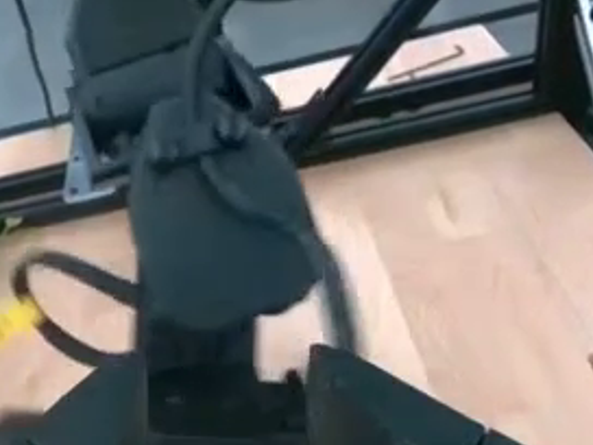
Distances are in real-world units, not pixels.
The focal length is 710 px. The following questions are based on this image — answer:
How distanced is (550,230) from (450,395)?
0.551 feet

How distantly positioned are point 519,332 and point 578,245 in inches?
3.71

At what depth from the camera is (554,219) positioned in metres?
0.566

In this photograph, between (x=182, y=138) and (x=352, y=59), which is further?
(x=352, y=59)

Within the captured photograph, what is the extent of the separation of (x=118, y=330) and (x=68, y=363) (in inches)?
1.81

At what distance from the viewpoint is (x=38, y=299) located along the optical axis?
0.565 metres

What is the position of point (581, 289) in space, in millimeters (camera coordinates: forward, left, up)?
(512, -184, -45)

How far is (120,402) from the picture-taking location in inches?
3.19

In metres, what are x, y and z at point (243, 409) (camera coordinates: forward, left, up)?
(0.249, 0.020, -0.066)

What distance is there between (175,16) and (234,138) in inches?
4.10

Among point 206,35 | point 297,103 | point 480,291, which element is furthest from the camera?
point 297,103

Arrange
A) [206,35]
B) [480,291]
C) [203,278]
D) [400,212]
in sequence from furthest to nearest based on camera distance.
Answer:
[400,212], [480,291], [206,35], [203,278]

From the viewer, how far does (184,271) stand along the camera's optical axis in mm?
221

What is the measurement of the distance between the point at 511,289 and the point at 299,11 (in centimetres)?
244.3

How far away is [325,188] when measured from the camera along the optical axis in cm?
63.0

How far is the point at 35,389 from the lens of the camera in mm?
494

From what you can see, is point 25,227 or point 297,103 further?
point 297,103

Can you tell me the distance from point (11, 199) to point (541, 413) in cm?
49.0

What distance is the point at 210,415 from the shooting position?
0.806 ft

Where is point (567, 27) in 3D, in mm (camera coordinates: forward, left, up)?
(614, -209, 154)

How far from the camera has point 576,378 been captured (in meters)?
0.459

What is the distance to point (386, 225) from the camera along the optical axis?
583 mm

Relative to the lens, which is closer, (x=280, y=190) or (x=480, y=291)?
(x=280, y=190)
